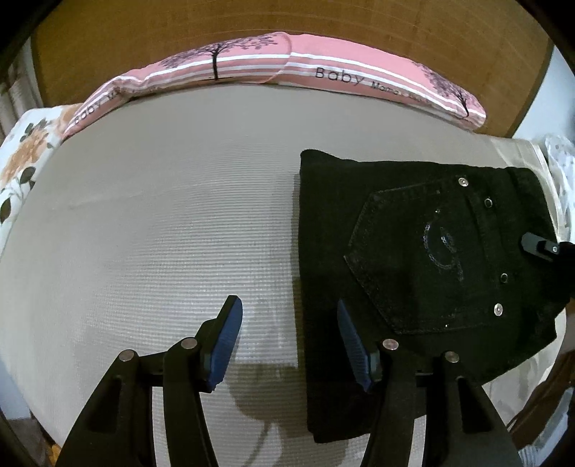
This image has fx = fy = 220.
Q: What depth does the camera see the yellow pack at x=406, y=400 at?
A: I can't spot any yellow pack.
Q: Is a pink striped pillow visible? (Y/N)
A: Y
